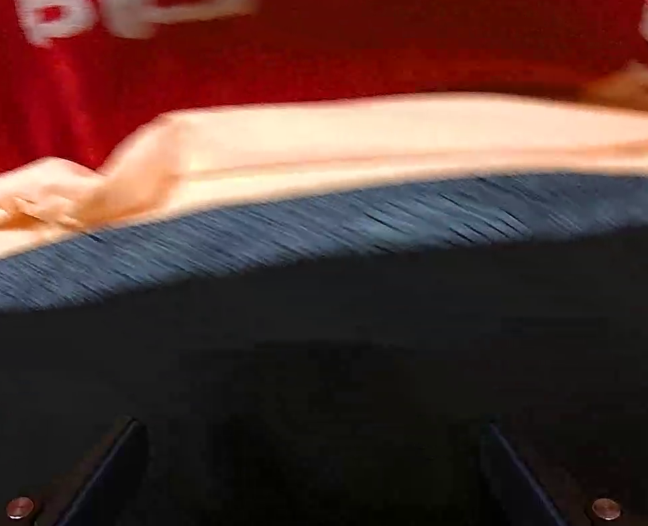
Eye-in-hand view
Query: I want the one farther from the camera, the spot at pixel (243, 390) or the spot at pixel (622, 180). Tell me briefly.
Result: Probably the spot at pixel (622, 180).
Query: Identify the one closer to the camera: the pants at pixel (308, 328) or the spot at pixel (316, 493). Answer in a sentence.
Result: The nearer one is the spot at pixel (316, 493).
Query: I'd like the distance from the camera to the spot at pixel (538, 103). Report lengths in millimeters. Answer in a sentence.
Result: The camera is 183 mm from the spot at pixel (538, 103).
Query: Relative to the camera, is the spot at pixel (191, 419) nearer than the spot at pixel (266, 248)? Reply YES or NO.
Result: YES
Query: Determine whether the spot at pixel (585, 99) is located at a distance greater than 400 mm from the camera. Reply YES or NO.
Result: NO
